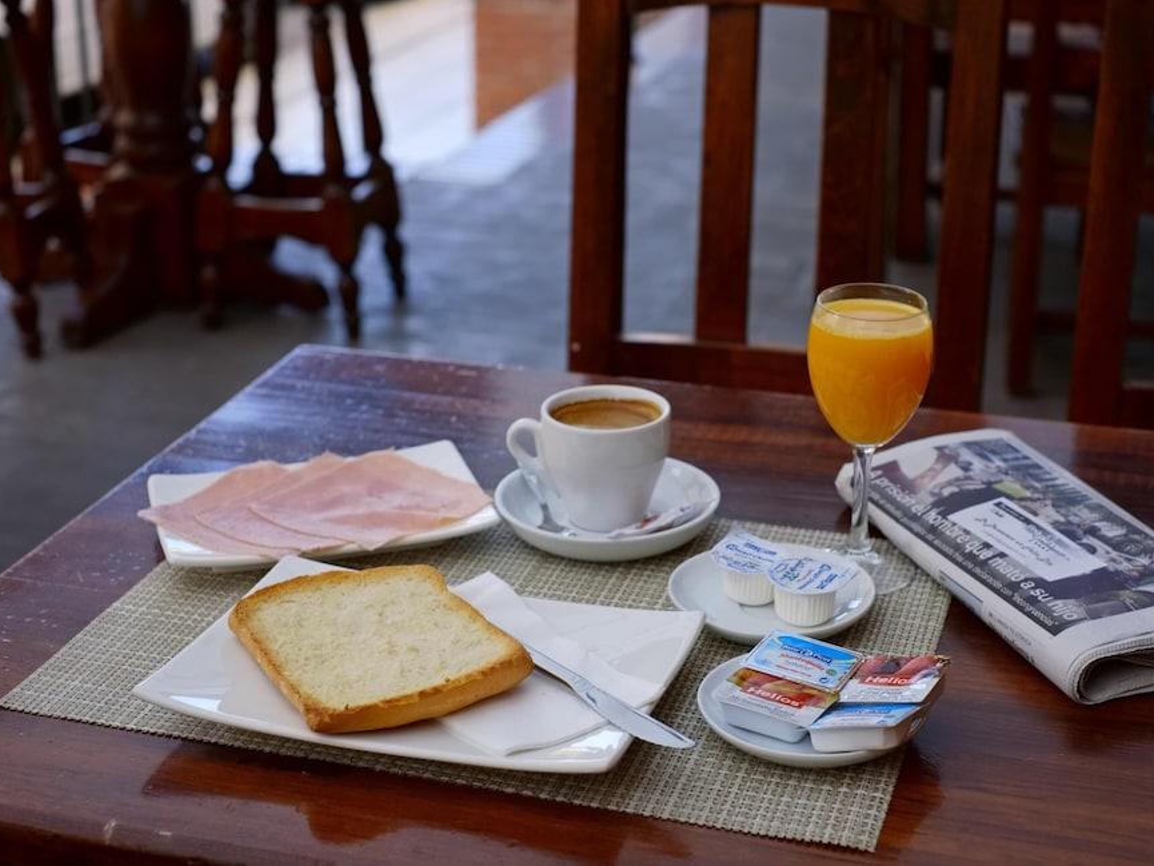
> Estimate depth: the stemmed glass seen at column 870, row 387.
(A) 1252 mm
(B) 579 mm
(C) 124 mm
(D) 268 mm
(A)
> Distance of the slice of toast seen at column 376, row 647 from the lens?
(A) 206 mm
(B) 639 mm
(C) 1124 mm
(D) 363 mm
(C)
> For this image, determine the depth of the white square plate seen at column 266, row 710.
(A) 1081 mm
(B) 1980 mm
(A)
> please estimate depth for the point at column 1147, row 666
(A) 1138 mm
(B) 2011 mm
(A)
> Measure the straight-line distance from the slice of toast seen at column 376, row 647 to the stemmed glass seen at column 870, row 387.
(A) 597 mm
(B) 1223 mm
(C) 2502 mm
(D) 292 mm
(D)
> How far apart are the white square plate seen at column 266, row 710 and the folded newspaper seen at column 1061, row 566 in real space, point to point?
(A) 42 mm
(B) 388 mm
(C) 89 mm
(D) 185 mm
(B)
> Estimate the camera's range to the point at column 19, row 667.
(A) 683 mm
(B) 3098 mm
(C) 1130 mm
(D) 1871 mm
(C)
